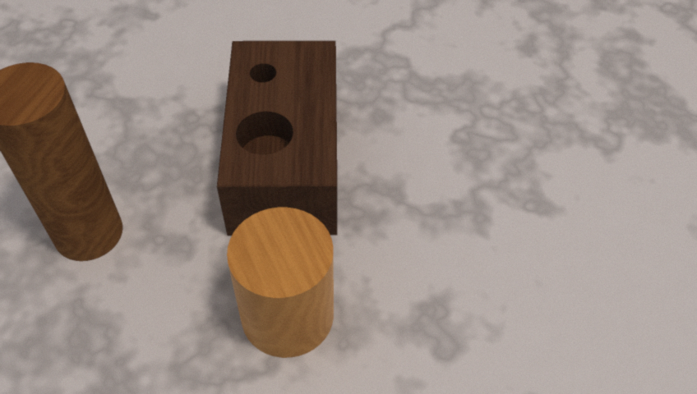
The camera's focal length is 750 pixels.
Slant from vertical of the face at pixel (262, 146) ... 90 deg
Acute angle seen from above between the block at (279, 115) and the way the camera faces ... 2 deg
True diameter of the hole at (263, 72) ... 0.011m
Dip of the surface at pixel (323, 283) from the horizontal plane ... 89 deg
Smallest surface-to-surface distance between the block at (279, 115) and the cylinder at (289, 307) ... 0.017m
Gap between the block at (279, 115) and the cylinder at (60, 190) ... 0.041m
